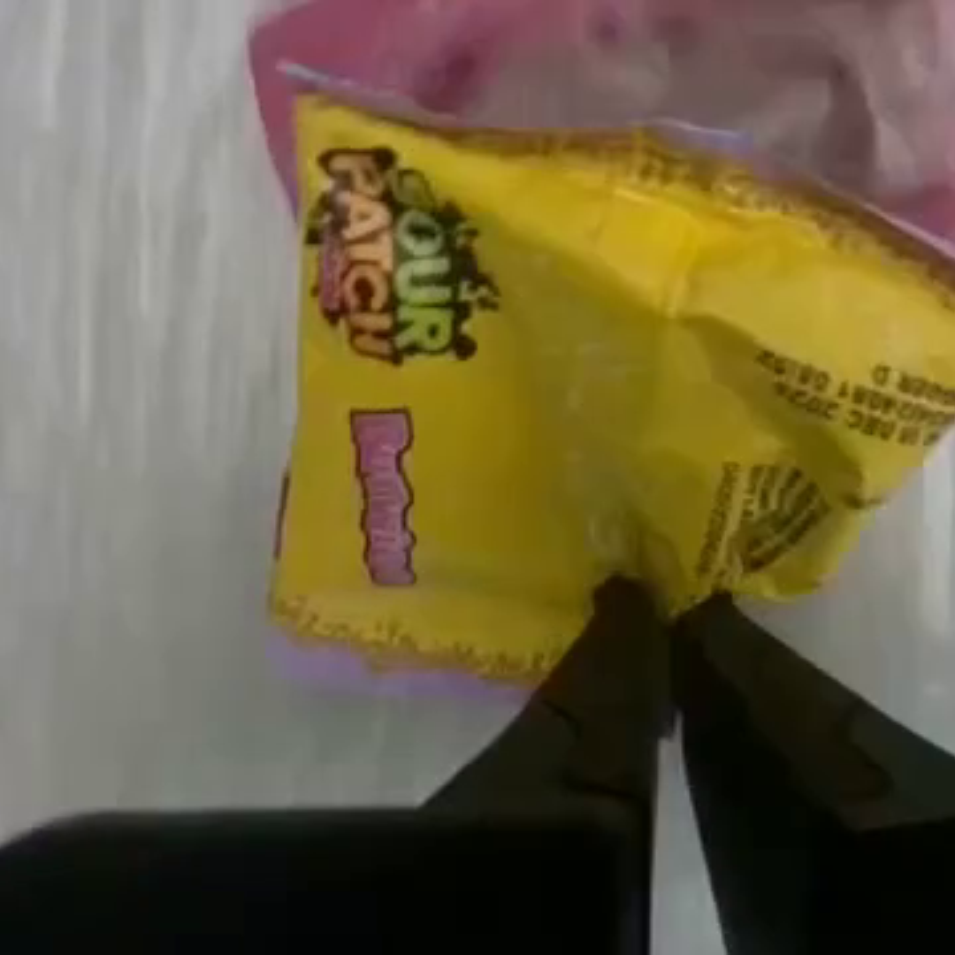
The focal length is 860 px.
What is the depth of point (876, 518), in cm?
10.8
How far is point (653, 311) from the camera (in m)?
0.09
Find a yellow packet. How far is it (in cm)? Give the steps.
Pixel: (645, 359)
Opposite edges: (301, 374), (931, 444)
Size in pixels = sqrt((931 - 301)^2 + (444 - 374)^2) = 634 px
True size: about 7.0 cm
Distance = focal length * true size / size in pixels = 860 * 7.0 / 634 = 9.5 cm
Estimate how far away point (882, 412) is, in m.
0.09
